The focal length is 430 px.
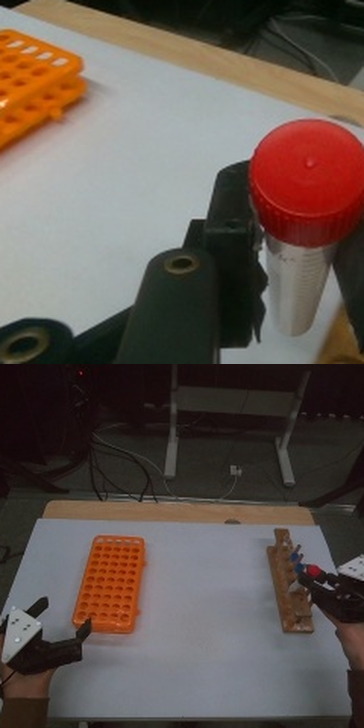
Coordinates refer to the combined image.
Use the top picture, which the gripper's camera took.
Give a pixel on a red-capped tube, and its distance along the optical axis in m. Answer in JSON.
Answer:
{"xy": [308, 198], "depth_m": 0.075}

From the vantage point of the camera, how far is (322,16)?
1.957 m

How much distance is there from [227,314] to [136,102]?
16.09 inches

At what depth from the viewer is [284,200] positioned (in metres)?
0.076

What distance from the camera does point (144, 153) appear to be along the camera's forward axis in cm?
41.2

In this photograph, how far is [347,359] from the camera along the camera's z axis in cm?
24.4

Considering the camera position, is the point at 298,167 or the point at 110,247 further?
the point at 110,247

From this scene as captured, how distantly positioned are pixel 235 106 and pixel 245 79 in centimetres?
9.1

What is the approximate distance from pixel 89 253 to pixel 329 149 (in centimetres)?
28.2

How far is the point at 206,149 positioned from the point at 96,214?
0.388 ft

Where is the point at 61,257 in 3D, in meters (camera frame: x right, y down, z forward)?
(-0.088, 0.056, 0.337)

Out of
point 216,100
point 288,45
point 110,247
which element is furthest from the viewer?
point 288,45

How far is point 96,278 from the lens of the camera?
0.321 meters

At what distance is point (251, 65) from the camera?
1.802 ft

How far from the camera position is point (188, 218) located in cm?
35.3

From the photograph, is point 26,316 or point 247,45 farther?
point 247,45

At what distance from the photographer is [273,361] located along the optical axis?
0.264 meters

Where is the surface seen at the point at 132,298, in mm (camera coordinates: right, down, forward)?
(-33, 81, 307)
